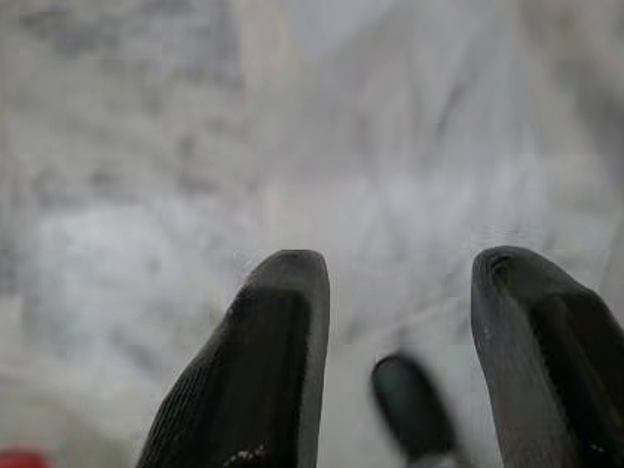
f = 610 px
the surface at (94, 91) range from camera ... 31.1 in.
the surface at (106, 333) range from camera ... 28.3 in.
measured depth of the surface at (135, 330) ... 28.1 in.
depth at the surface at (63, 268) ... 29.2 in.
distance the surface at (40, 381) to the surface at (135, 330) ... 5.1 in.
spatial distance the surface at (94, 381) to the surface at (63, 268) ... 5.4 in.
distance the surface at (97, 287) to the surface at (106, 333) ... 2.2 in.
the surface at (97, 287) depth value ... 28.7 in.
